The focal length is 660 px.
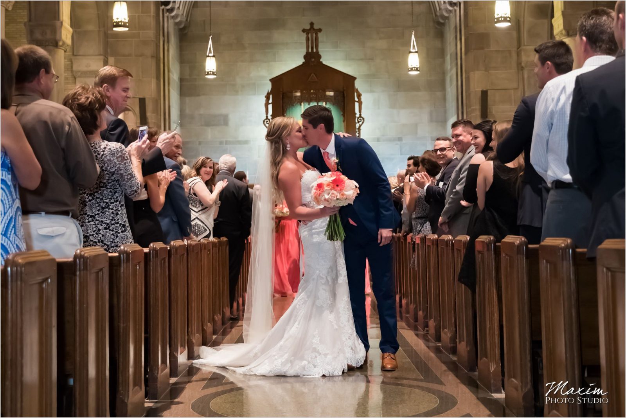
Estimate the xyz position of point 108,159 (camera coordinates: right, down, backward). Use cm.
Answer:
(-113, -27, -365)

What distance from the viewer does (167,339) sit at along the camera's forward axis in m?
3.96

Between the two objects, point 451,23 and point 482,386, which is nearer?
point 482,386

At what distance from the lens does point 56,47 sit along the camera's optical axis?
10.5m

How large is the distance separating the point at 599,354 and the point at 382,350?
178 centimetres

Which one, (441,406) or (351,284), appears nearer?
(441,406)

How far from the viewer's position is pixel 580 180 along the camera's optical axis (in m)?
2.58

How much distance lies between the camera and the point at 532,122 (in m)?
3.48

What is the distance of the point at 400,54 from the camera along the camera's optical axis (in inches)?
619

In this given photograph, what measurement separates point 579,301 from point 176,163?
3551 mm

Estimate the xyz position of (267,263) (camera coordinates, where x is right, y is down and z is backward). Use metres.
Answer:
(-0.34, 0.41, -4.89)

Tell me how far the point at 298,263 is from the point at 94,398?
6.72 meters

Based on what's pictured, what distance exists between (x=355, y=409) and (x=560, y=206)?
140cm

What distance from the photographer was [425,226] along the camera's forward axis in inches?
284

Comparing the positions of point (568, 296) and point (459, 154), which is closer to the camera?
point (568, 296)

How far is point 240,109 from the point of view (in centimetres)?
1572

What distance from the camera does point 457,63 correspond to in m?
13.8

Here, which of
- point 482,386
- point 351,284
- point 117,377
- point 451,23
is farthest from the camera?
point 451,23

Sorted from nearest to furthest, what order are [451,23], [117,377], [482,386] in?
[117,377] → [482,386] → [451,23]

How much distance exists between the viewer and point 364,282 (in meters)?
4.39

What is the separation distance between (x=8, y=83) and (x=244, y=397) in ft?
6.52

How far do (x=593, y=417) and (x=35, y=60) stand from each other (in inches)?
114

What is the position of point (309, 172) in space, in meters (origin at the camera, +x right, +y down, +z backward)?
(-0.03, -0.25, -4.48)
